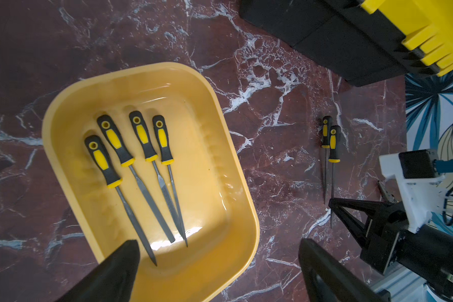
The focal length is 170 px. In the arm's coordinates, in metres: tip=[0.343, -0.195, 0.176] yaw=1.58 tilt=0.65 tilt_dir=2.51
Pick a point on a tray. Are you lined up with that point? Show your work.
Tray: at (166, 88)
Where the gripper would land if lowered straight down: (173, 194)
Gap right in the image ≈ -0.012 m
Gap up in the image ≈ 0.132 m
Image right, in the arm's axes = (cos(yaw), sin(yaw)) = (cos(1.58), sin(1.58)) = (-0.009, 1.000)
Image up, in the arm's axes = (-sin(yaw), cos(yaw)) = (-1.000, -0.009)
Move = gap right × image right + gap up × image up = -0.012 × (-0.009, 1.000) + 0.132 × (-1.000, -0.009) = (-0.132, -0.013) m
Goal = tip + move = (0.343, -0.195) + (-0.132, -0.013) = (0.211, -0.208) m
Distance to move = √((-0.132)² + (-0.013)²) = 0.133 m
Lined up (within 0.02 m)? 0.133 ≥ 0.02, so no
